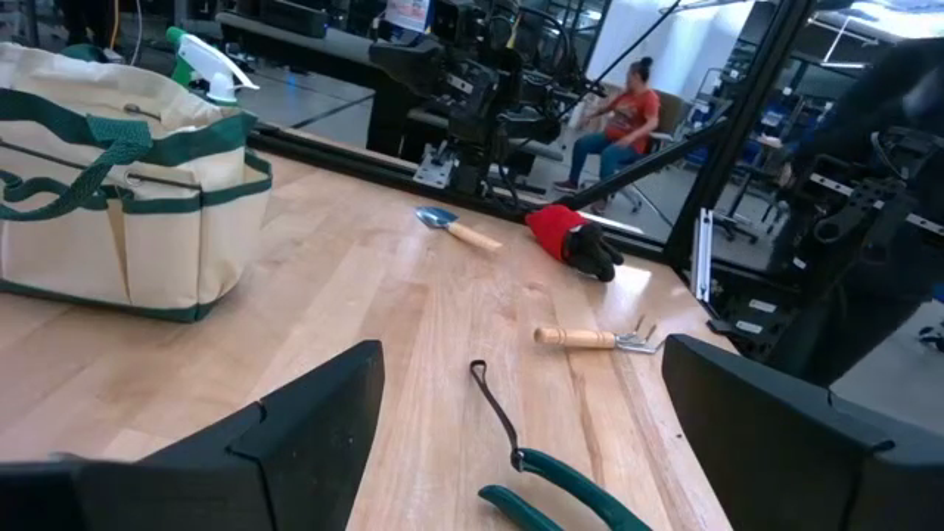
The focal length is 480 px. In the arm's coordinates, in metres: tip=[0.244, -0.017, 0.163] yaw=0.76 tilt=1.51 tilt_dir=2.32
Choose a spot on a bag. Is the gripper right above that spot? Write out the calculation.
Bag: pixel (136, 183)
Spot straight below the gripper: below the picture
Offset right in the picture ≈ -0.193 m
Offset up in the picture ≈ 0.167 m
Picture right, in the arm's axes = (cos(yaw), sin(yaw)) = (cos(0.76), sin(0.76)) = (0.725, 0.689)
Picture up, in the arm's axes = (-sin(yaw), cos(yaw)) = (-0.689, 0.725)
Move = offset right × picture right + offset up × picture up = -0.193 × (0.725, 0.689) + 0.167 × (-0.689, 0.725) = (-0.255, -0.012) m
Goal = tip + move = (0.244, -0.017) + (-0.255, -0.012) = (-0.011, -0.029) m
Length of the move = √((-0.255)² + (-0.012)²) = 0.255 m
Lined up (within 0.02 m)? 0.255 ≥ 0.02, so no
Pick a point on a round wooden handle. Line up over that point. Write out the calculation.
Round wooden handle: pixel (549, 337)
Spot straight below the gripper: below the picture
Offset right in the picture ≈ 0.102 m
Offset up in the picture ≈ 0.290 m
Picture right, in the arm's axes = (cos(yaw), sin(yaw)) = (cos(0.76), sin(0.76)) = (0.725, 0.689)
Picture up, in the arm's axes = (-sin(yaw), cos(yaw)) = (-0.689, 0.725)
Move = offset right × picture right + offset up × picture up = 0.102 × (0.725, 0.689) + 0.290 × (-0.689, 0.725) = (-0.126, 0.281) m
Goal = tip + move = (0.244, -0.017) + (-0.126, 0.281) = (0.118, 0.264) m
Length of the move = √((-0.126)² + 0.281²) = 0.308 m
Lined up to begin with (within 0.02 m)? 0.308 ≥ 0.02, so no
